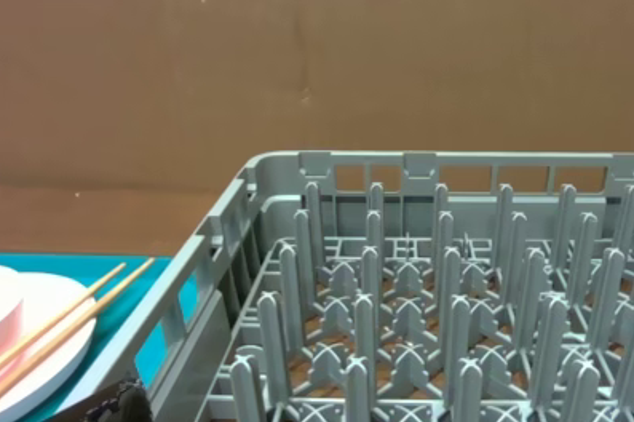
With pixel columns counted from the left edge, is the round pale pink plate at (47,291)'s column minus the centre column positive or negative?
negative
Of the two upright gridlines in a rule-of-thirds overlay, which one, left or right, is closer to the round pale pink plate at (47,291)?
left
